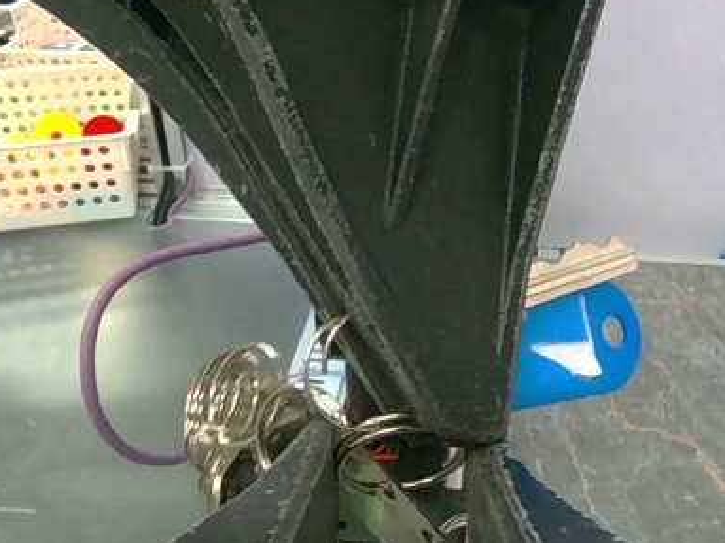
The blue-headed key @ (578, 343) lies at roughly 0.14 m from the camera.
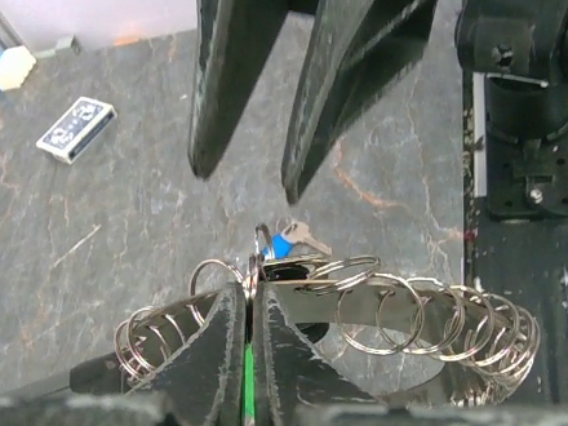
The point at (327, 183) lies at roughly 0.53 m from the camera.
